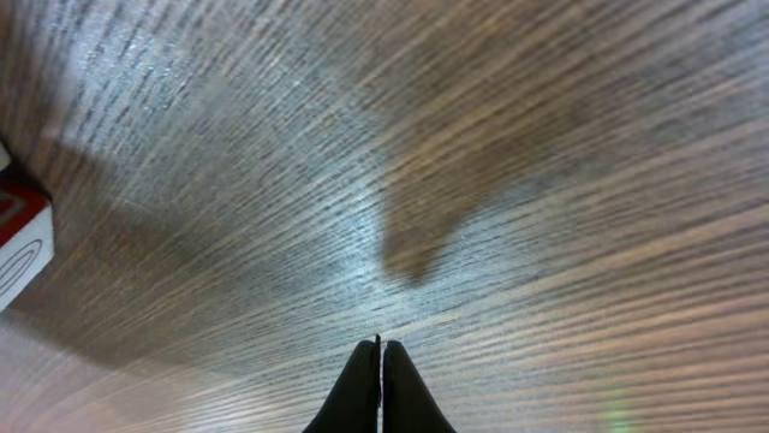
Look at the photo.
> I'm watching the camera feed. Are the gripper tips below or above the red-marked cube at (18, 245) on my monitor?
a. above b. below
b
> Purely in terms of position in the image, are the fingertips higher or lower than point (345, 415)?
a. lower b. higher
b
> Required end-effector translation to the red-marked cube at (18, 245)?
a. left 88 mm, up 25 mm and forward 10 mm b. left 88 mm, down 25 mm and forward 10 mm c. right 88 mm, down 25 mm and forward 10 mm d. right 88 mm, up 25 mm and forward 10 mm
a
